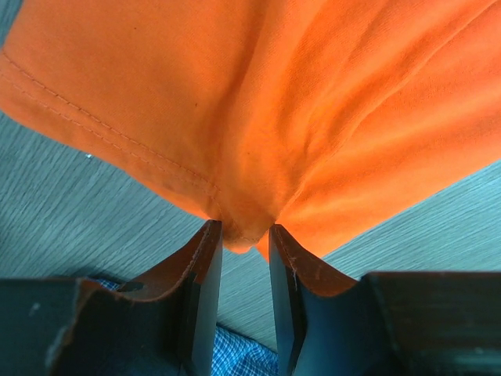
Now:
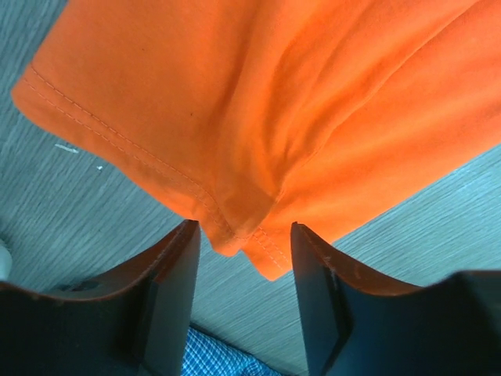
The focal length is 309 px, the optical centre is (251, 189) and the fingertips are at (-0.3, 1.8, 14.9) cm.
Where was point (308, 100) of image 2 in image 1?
[332, 89]
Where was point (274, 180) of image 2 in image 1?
[292, 175]
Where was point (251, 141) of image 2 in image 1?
[266, 133]
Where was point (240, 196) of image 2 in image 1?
[251, 192]
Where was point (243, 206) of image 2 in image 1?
[252, 204]
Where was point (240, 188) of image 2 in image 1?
[252, 184]
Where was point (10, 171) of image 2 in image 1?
out of view
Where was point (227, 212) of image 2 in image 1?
[234, 210]
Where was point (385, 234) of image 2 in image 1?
[403, 227]
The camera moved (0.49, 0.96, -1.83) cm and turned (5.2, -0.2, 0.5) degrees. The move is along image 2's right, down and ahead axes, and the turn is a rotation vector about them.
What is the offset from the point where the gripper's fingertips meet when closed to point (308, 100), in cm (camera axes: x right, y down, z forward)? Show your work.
In image 1: (332, 89)
Lens distortion: small
Corrected for the turn = (332, 89) rotated by (-5.2, 0.2, -0.5) degrees = (330, 118)
Disparity in x = 330 - 308 = 22 px
Pixels from centre = 330 - 251 = 79 px
Depth = (focal length * move right - pixels from centre * move ahead) / disparity = (309 * 0.49 - 79 * (-1.83)) / 22 = (151.41 - (-144.57)) / 22 = 295.98 / 22 = 13.5 cm
Right of the camera = (x - centre x) * depth / focal length = (308 - 251) * 13.5 / 309 = 2.5 cm
Down from the camera = (y - centre y) * depth / focal length = (100 - 189) * 13.5 / 309 = -3.9 cm
From the fingertips = (right, down, depth) - fingertips = (2.5, -3.9, 13.5) - (-0.3, 1.8, 14.9) = (2.8, -5.7, -1.4) cm
Between the fingers? no
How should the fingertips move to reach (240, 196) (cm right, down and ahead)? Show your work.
In image 1: (251, 192)
Lens distortion: small
Corrected for the turn = (251, 192) rotated by (-5.2, 0.2, -0.5) degrees = (252, 220)
Disparity in y = 220 - 196 = 24 px
Pixels from centre = 220 - 189 = 31 px
Depth = (focal length * move down - pixels from centre * move ahead) / disparity = (309 * 0.96 - 31 * (-1.83)) / 24 = (296.64 - (-56.73)) / 24 = 353.37 / 24 = 14.7 cm
Right of the camera = (x - centre x) * depth / focal length = (240 - 251) * 14.7 / 309 = -0.5 cm
Down from the camera = (y - centre y) * depth / focal length = (196 - 189) * 14.7 / 309 = 0.3 cm
From the fingertips = (right, down, depth) - fingertips = (-0.5, 0.3, 14.7) - (-0.3, 1.8, 14.9) = (-0.2, -1.5, -0.2) cm
Between the fingers? maybe
